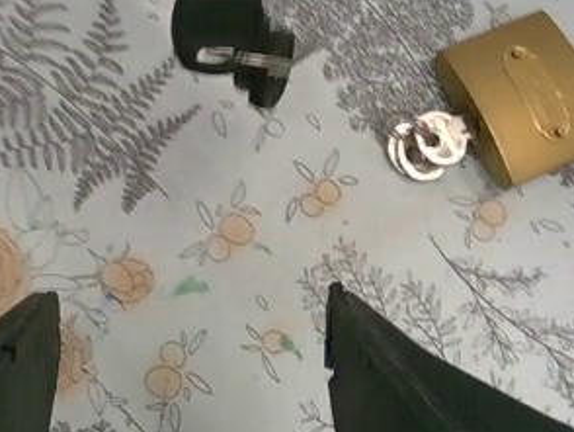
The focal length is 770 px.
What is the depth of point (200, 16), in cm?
17.2
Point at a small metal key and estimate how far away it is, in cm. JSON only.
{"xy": [223, 30], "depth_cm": 17.5}
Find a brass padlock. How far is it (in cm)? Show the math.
Pixel: (526, 94)
Edge pixels: (490, 30), (561, 167)
Size in the image = sqrt((561 - 490)**2 + (167 - 30)**2) = 154 px
Actual size ~ 5.6 cm
Depth = focal length * actual size / size in the image = 770 * 5.6 / 154 = 28.0 cm
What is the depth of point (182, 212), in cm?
28.3
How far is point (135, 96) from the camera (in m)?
0.292
